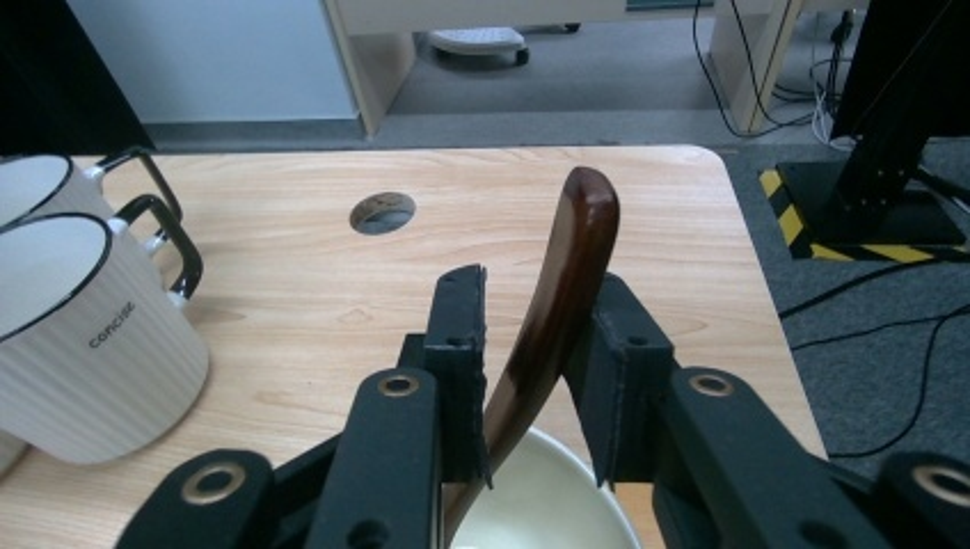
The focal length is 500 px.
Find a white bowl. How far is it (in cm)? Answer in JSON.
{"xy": [547, 508], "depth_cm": 17.5}
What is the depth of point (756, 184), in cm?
127.3
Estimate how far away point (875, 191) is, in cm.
110.1
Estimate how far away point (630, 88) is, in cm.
162.6
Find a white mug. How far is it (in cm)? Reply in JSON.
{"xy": [101, 348], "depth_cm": 21.0}
